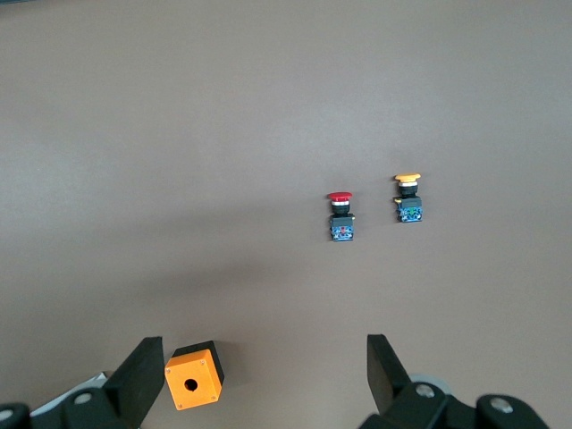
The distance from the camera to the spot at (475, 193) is 0.576 m.
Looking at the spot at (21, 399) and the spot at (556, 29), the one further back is the spot at (21, 399).
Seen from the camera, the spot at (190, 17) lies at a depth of 0.538 m.
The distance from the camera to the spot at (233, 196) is 0.579 m.
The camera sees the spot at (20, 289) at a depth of 0.603 m.
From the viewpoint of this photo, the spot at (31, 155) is 0.570 m away.
